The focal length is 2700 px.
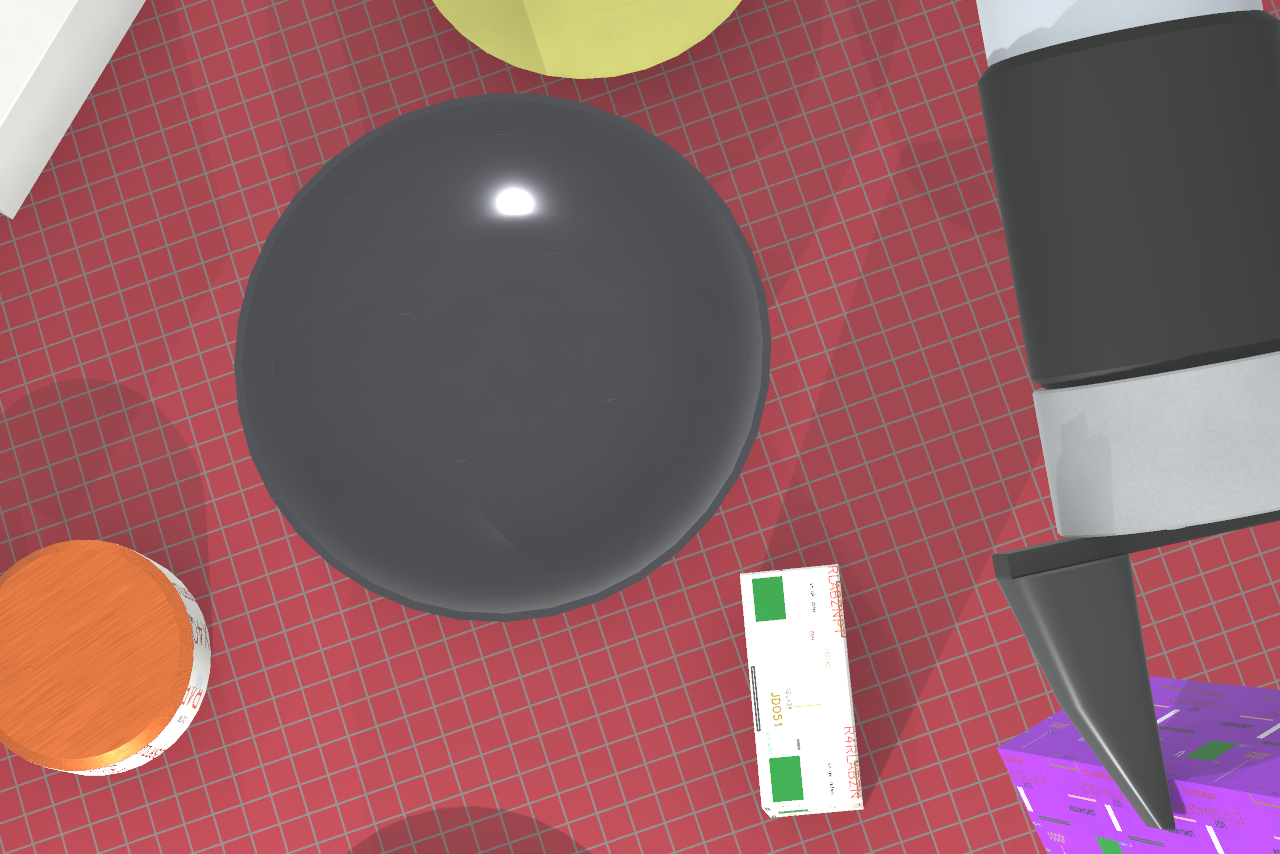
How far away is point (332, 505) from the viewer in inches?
38.84

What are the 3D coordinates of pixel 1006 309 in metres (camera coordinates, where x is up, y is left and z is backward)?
(0.044, -0.138, -1.013)

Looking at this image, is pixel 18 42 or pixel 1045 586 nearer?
pixel 1045 586

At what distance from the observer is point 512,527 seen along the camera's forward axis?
3.300 feet

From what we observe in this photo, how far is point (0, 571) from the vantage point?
1.029 metres

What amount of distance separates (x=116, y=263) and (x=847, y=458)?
0.293 metres

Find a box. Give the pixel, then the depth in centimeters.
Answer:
(801, 691), 91.9 centimeters

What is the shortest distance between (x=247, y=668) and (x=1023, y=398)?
1.009 ft

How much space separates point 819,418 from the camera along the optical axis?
1012mm

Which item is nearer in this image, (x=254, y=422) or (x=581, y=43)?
(x=254, y=422)

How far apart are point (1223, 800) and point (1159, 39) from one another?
6.94 inches

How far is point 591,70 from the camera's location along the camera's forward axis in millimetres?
1024

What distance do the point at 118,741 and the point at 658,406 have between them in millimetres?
233

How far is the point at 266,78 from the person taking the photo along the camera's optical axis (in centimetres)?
105.7

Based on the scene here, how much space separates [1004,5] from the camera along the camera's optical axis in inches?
25.21

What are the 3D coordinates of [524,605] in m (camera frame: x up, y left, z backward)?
(-0.063, 0.041, -0.958)

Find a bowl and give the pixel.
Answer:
[502,357]

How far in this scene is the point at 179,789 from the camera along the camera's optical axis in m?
1.007

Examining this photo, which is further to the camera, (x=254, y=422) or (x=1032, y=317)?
(x=254, y=422)
